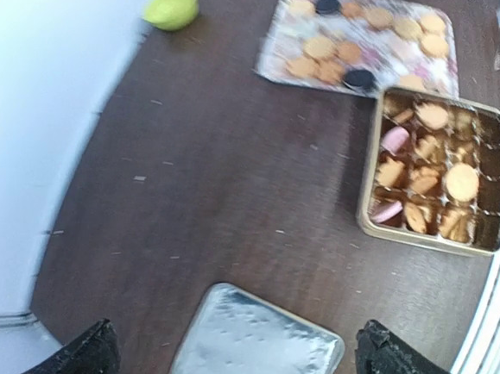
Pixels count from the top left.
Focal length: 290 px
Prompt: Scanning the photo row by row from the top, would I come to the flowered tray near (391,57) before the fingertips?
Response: yes

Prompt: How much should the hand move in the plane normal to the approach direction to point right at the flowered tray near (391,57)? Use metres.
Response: right by 0.23 m, then up by 0.12 m

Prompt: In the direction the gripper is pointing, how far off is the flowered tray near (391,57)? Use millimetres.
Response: about 358 mm

